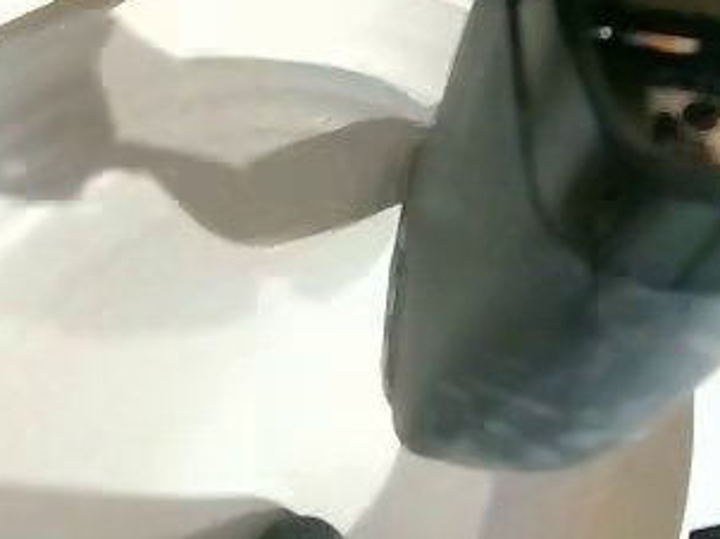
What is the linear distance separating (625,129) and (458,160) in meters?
0.021

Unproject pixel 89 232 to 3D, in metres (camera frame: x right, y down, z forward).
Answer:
(-0.024, -0.003, 0.065)

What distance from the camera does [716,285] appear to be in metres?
0.035

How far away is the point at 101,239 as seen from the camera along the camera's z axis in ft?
0.225

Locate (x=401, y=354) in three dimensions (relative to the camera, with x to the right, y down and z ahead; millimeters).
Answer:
(5, 9, 82)

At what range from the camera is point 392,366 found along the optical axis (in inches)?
4.26

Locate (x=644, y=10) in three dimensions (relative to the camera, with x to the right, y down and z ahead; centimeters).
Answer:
(1.8, -1.7, 4.5)

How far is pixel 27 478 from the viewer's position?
3.03 inches

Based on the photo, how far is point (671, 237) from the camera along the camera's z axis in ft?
0.112

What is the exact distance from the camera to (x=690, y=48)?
42mm

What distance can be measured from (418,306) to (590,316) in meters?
0.036

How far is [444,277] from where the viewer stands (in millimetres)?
62

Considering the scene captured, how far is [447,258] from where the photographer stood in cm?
6.1

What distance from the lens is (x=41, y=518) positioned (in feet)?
0.260
